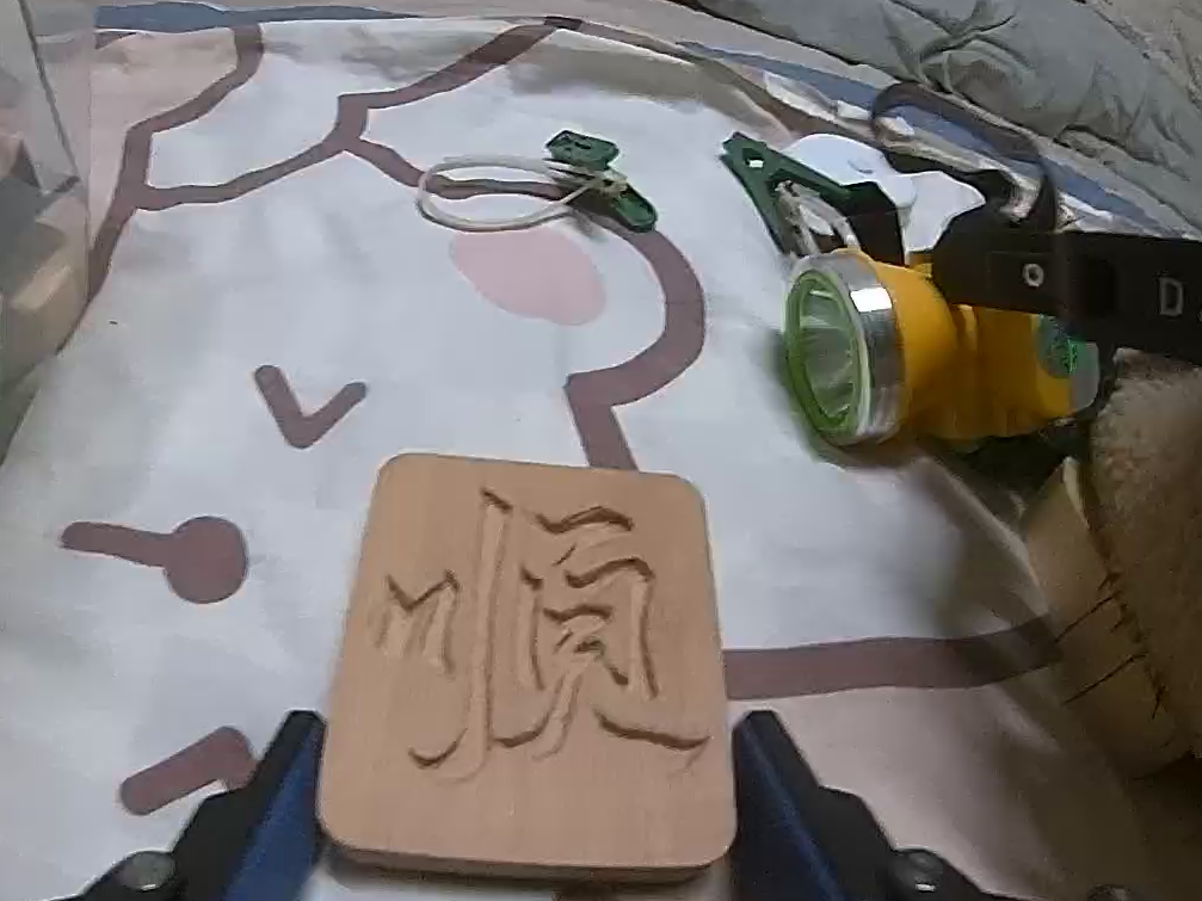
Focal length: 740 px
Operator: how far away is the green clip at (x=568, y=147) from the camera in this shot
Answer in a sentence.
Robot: The estimated depth of the green clip at (x=568, y=147) from the camera is 21.8 cm.
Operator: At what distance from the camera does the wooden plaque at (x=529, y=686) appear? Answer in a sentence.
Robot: The estimated depth of the wooden plaque at (x=529, y=686) from the camera is 11.0 cm.
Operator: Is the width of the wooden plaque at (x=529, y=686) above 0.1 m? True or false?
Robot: False
